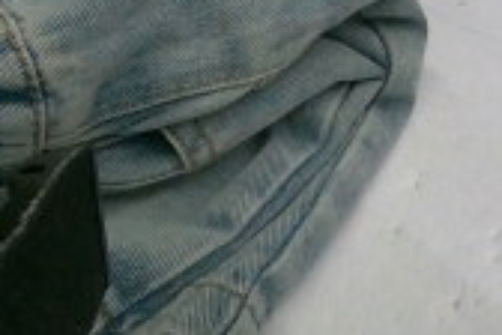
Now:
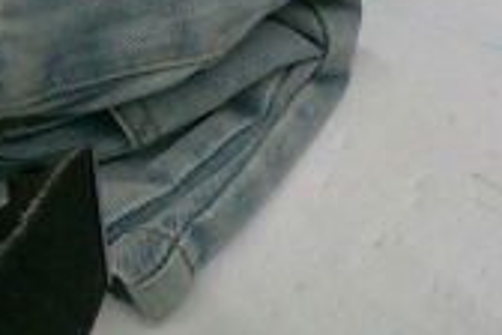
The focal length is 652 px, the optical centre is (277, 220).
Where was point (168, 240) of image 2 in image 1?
[237, 297]
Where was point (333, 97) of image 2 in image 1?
[398, 124]
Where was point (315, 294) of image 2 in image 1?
out of view
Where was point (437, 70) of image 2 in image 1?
out of view
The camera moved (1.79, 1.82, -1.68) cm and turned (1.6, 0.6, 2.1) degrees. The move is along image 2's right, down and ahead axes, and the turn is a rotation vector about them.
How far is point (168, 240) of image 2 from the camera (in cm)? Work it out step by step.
In image 1: (237, 297)
Lens distortion: small
With the camera's turn undone = (237, 297) rotated by (-1.6, -0.6, -2.1) degrees = (233, 317)
Disparity in y = 317 - 240 = 77 px
Pixels from centre = 317 - 220 = 97 px
Depth = (focal length * move down - pixels from centre * move ahead) / disparity = (652 * 1.82 - 97 * (-1.68)) / 77 = (1186.64 - (-162.96)) / 77 = 1349.6 / 77 = 17.5 cm
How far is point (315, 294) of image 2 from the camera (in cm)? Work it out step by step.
In image 1: out of view, so can't triangulate
Depth: about 17.9 cm
